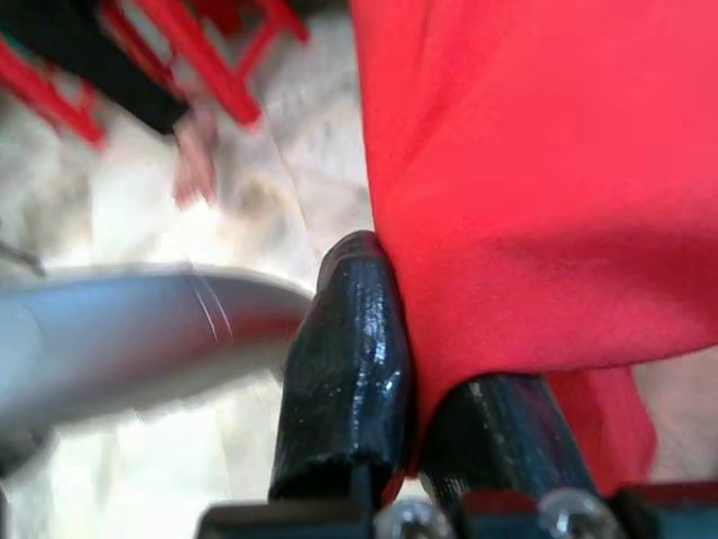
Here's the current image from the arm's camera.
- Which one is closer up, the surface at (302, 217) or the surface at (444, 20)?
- The surface at (444, 20).
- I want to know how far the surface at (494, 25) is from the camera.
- 7.2 cm.
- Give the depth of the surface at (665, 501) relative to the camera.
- 5.0 cm.
